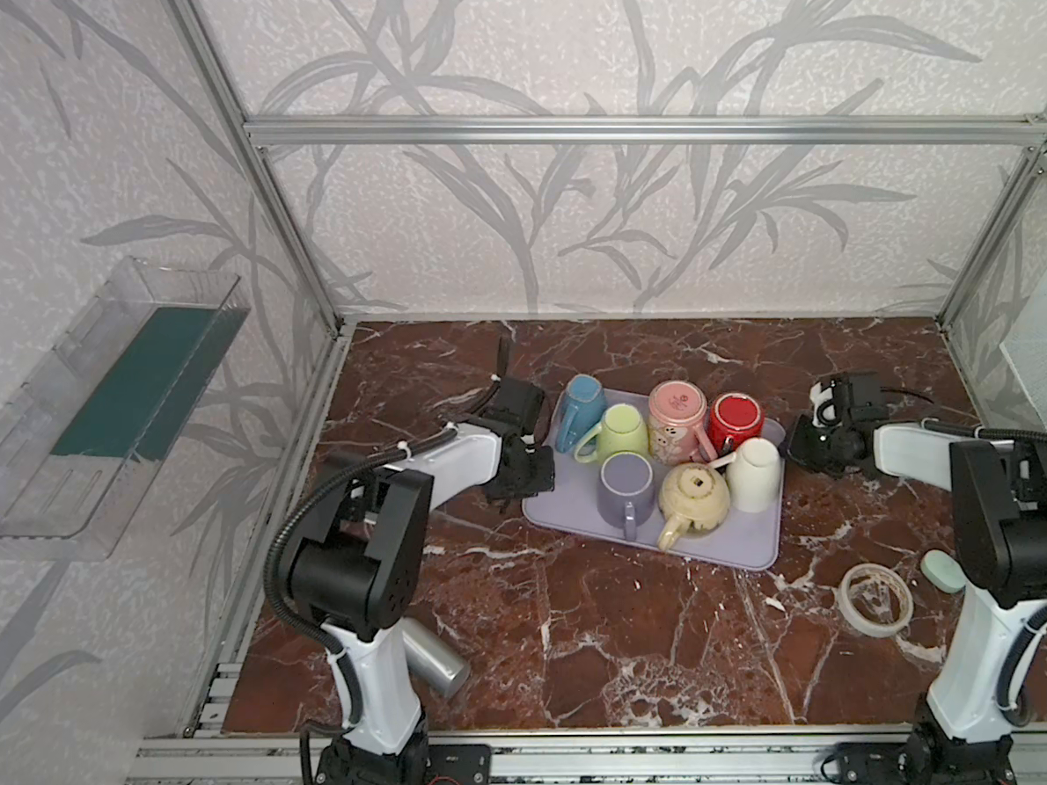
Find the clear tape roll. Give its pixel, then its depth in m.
(874, 600), 0.894 m
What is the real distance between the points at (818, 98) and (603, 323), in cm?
53.4
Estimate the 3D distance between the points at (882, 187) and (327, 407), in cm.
101.2
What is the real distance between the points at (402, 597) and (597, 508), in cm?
47.3
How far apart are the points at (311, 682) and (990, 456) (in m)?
0.83
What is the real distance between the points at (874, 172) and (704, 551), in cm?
66.9
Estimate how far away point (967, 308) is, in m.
1.23
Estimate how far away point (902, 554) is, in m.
0.94
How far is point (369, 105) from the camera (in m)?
0.96
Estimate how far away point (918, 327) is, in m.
1.24
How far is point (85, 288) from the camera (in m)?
0.71
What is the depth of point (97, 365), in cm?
71.9
